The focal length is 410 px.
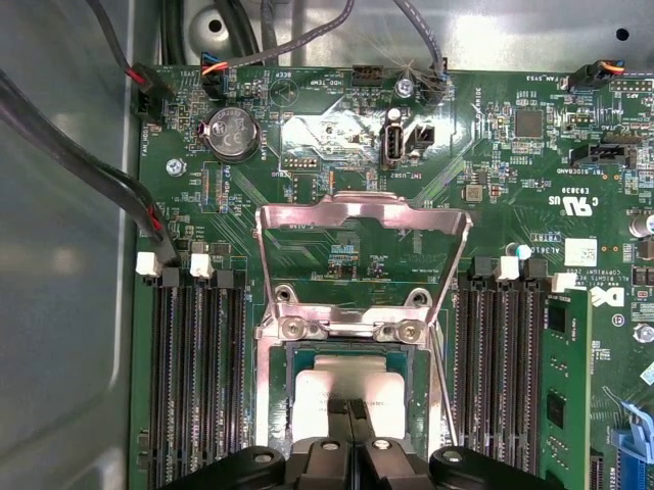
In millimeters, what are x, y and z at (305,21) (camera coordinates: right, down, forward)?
(-10, -104, 183)

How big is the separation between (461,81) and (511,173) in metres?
0.043

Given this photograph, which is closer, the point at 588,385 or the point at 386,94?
the point at 588,385

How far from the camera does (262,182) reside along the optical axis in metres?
0.167

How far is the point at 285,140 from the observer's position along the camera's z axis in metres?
0.168

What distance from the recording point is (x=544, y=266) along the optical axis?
148mm

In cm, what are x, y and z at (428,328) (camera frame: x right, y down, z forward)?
(4.0, 3.1, 16.1)

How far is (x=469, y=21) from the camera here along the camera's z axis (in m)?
0.181

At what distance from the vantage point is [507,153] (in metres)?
0.166

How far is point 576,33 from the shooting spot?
0.589 feet

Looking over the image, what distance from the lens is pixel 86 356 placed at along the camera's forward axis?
0.461ft

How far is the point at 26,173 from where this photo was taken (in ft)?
0.362

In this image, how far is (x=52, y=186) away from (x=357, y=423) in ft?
0.402

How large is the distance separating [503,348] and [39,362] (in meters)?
0.161

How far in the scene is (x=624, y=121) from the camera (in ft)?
0.543

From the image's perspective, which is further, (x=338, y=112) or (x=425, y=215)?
(x=338, y=112)

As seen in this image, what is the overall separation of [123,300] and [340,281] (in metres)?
0.088

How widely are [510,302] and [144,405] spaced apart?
15.4 centimetres

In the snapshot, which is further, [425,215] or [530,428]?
[530,428]

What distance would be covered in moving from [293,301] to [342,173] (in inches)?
2.22

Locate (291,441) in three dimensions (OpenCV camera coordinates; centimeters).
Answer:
(-1.4, 7.6, 15.9)
